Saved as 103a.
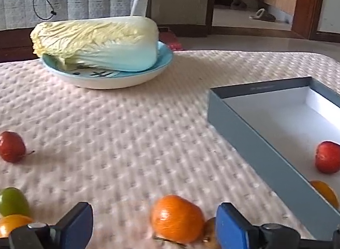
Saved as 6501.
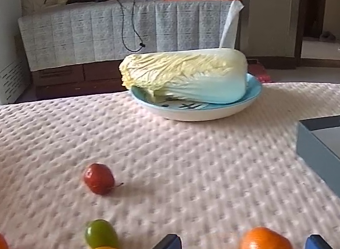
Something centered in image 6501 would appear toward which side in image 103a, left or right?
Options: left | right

left

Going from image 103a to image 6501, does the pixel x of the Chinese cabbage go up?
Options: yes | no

yes

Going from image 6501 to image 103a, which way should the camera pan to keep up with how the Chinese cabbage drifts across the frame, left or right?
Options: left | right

left

